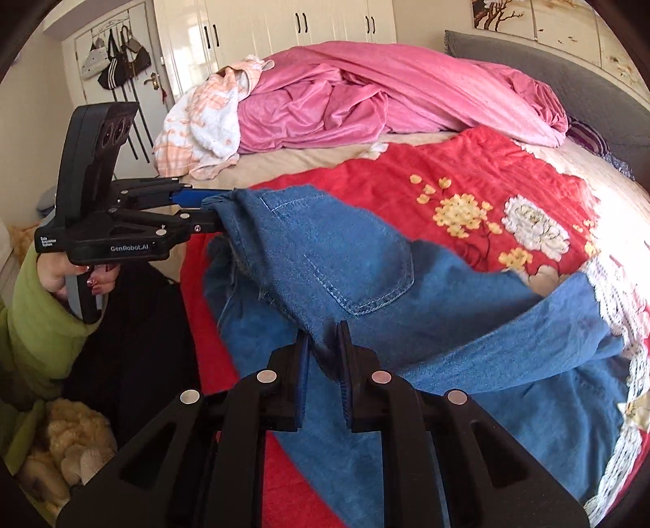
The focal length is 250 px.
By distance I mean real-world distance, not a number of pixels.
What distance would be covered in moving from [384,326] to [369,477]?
0.10m

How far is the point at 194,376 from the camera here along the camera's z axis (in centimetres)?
18.1

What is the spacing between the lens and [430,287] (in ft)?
0.52

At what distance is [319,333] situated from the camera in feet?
0.35

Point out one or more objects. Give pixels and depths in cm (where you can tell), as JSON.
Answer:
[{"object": "back pocket", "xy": [358, 260], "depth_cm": 16.6}, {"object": "legs", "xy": [507, 365]}]

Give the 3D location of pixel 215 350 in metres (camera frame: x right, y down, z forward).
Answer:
(-0.089, 0.069, 0.184)

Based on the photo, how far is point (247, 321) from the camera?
0.18 metres

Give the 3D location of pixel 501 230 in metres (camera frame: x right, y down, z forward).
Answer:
(0.216, -0.044, 0.243)

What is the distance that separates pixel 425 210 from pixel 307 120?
40.5 cm

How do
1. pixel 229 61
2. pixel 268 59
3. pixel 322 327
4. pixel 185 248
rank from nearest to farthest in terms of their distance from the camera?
1. pixel 322 327
2. pixel 185 248
3. pixel 268 59
4. pixel 229 61

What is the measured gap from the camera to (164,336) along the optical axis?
0.658 feet

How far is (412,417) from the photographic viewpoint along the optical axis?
0.181 feet

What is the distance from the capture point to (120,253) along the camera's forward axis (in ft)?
0.40

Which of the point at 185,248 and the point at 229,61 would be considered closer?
the point at 185,248

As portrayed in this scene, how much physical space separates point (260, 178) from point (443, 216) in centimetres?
30.1

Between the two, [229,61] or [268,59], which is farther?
[229,61]

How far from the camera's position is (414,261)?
6.88 inches

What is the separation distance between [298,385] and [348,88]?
63.6cm
